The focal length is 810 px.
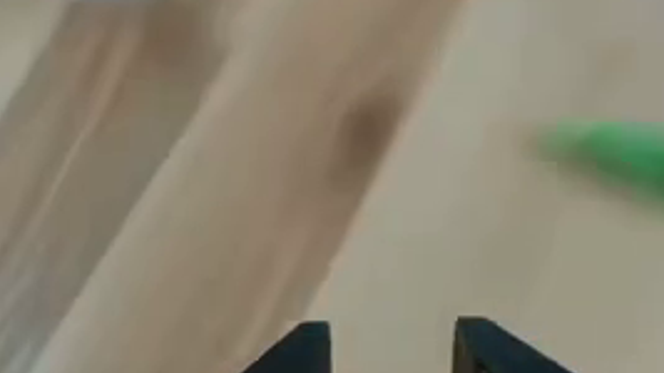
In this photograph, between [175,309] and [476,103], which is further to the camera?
[476,103]

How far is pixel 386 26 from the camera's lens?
0.202 metres

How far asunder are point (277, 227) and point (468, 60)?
0.066 m

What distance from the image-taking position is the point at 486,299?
18.2cm

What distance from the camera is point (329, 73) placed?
194 mm

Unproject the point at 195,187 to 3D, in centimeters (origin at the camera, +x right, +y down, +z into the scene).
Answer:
(-3.0, 0.0, 17.7)

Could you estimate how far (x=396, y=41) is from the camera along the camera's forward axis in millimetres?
201

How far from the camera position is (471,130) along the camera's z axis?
0.645 feet

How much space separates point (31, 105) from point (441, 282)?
9.9 cm

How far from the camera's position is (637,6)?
22.1 cm

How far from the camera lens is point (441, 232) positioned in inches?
7.31

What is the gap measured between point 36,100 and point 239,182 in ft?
0.157

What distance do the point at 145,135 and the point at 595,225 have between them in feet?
0.355

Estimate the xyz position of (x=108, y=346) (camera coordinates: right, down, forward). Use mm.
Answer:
(-45, 33, 161)

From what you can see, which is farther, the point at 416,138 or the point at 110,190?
the point at 416,138

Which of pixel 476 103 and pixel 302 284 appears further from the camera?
pixel 476 103

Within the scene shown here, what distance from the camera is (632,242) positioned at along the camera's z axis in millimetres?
195

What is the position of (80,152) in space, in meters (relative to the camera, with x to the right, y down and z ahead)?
(-0.054, -0.007, 0.174)

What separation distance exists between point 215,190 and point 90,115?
3.2 centimetres

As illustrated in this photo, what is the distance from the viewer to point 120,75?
18.2cm
